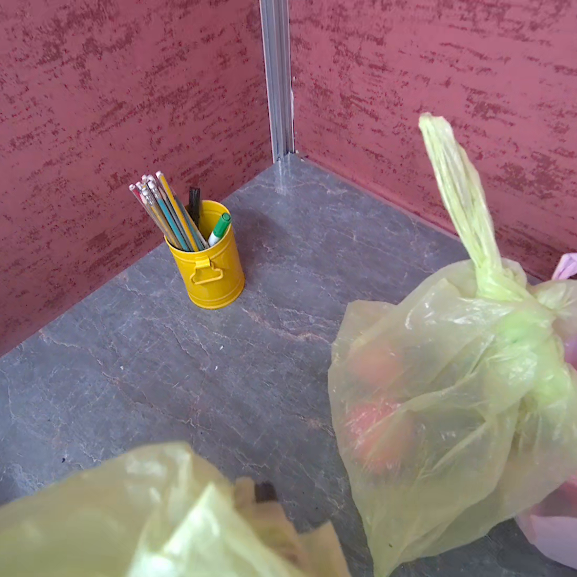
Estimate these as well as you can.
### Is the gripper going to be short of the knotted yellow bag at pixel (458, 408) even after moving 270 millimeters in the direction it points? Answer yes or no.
no

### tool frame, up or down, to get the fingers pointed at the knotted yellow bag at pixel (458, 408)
Move the gripper down.

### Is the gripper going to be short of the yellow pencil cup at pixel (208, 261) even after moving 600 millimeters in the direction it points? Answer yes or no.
no

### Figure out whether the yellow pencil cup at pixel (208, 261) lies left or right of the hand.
Left, I think.

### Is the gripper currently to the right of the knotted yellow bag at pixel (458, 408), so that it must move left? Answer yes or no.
no

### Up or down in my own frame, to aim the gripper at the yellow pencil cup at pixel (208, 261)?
Go down.

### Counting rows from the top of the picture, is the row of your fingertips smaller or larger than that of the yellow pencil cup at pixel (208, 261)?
The row number is larger for the fingertips.

